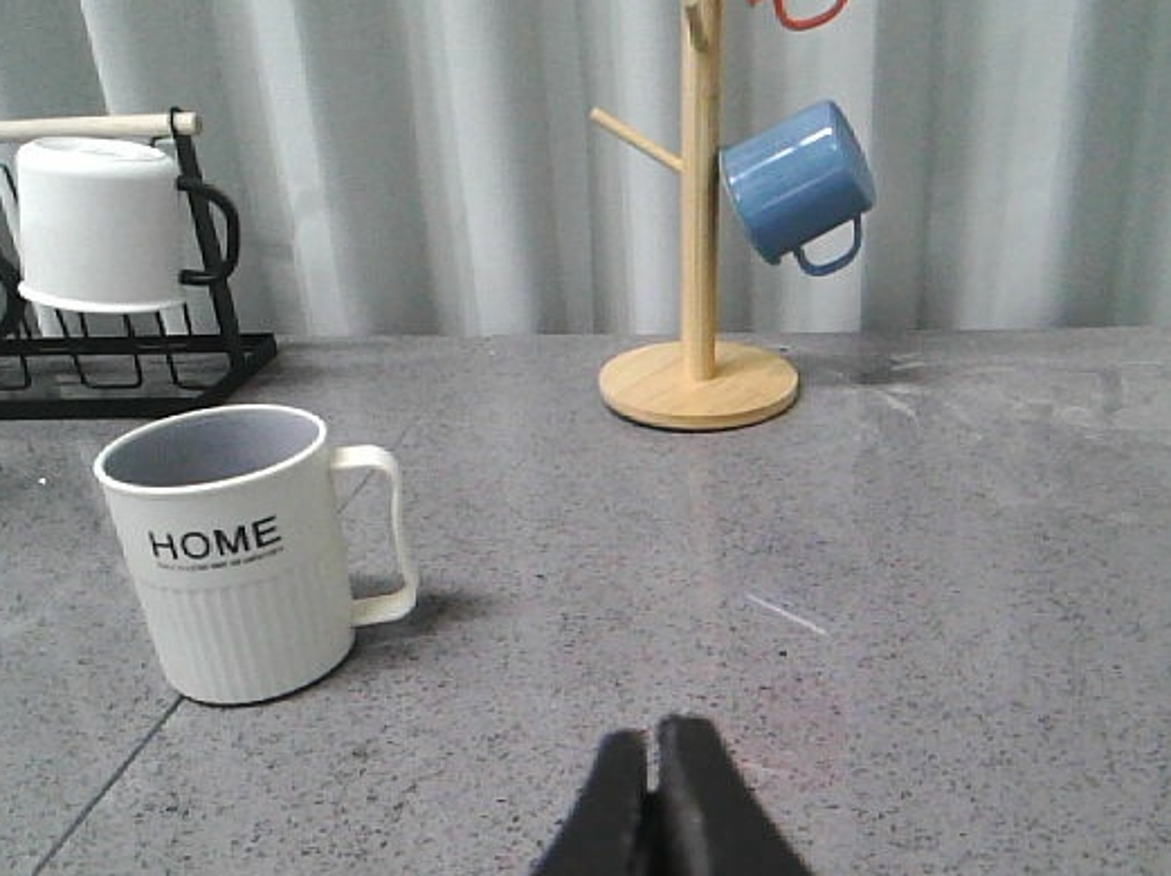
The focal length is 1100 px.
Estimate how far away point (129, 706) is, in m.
0.435
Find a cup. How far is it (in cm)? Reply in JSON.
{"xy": [221, 490], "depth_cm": 38.8}
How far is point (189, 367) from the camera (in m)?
0.789
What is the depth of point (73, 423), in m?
0.709
